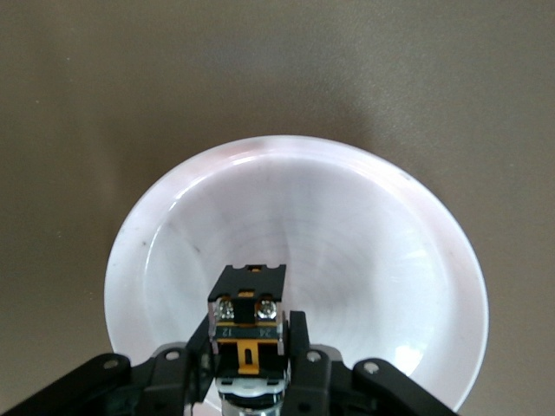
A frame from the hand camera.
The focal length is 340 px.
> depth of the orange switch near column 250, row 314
12.9cm
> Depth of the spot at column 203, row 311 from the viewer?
18.3cm
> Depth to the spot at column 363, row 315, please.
17.3cm
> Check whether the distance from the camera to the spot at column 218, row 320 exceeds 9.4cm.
yes
